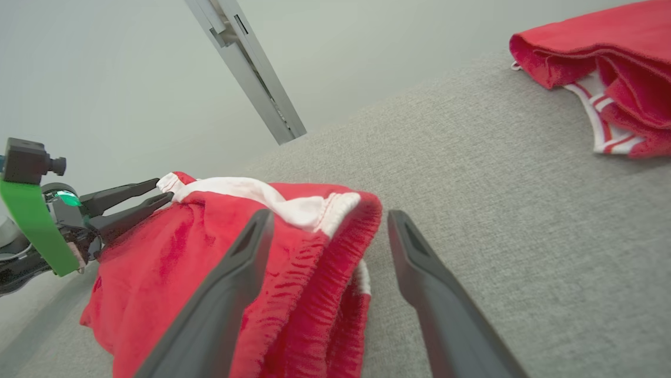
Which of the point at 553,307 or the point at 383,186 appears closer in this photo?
the point at 553,307

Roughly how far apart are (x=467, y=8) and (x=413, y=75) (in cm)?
14.2

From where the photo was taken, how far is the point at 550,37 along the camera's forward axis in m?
0.218

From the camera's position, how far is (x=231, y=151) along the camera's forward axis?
0.679 meters

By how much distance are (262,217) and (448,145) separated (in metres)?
0.161

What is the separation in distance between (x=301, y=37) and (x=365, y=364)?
560mm

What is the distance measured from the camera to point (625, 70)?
0.491 ft

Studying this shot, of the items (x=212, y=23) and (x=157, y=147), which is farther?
(x=157, y=147)

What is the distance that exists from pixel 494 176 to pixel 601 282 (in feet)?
0.246

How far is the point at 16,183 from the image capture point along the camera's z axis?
0.235 m

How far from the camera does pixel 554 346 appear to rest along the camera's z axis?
0.356ft

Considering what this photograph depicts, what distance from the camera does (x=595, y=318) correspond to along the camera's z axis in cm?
10.9

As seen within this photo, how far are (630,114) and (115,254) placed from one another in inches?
15.53

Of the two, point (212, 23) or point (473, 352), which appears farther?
point (212, 23)

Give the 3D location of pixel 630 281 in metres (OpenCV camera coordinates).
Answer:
(0.115, 0.036, 0.113)

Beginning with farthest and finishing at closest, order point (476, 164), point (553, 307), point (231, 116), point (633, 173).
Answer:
point (231, 116) > point (476, 164) > point (633, 173) > point (553, 307)

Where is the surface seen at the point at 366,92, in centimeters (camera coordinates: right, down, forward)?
(6.5, -20.1, 61.8)

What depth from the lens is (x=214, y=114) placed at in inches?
24.57

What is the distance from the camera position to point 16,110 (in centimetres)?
58.0

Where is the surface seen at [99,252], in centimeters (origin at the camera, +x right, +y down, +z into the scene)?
(-24.4, 6.6, 28.2)

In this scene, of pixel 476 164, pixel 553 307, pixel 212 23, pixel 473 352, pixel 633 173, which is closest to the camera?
pixel 473 352

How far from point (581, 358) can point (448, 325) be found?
0.251ft

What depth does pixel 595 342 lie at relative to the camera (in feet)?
0.343
